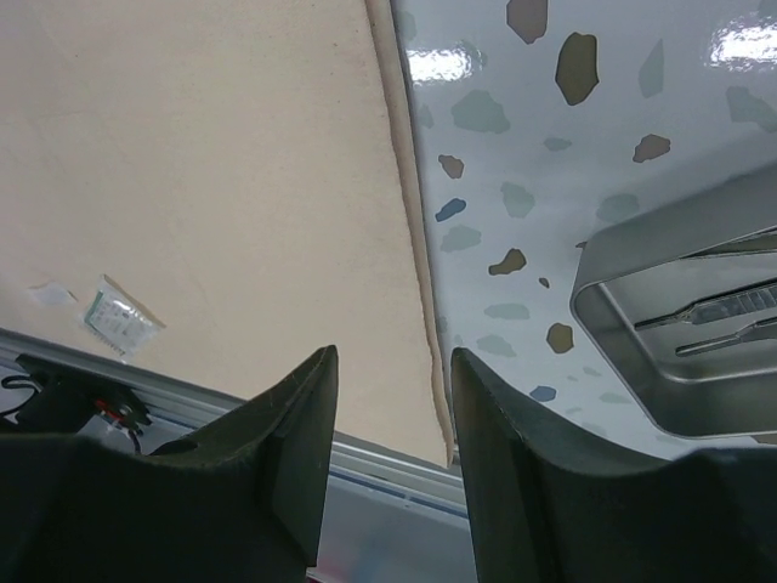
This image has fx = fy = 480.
In this image, the metal tray seen at (x=710, y=406) sits on the gripper's right.
Relative to the camera, the metal tray seen at (x=710, y=406) sits at a depth of 19.1 centimetres.
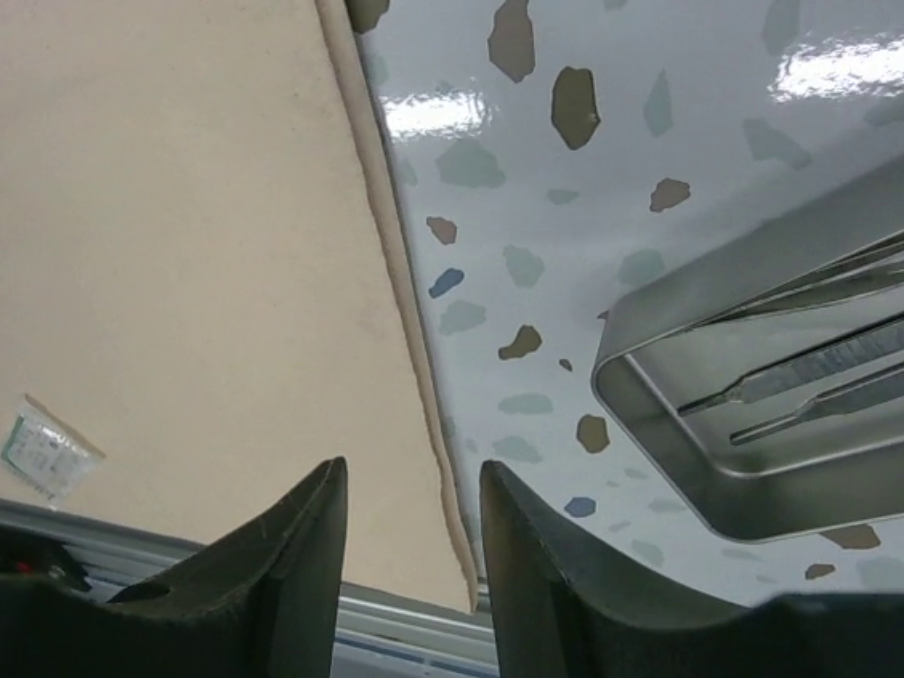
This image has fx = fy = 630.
In this image, the metal tray seen at (x=842, y=468) sits on the gripper's right.
Relative to the camera, the metal tray seen at (x=842, y=468) sits at a depth of 20.0 centimetres.
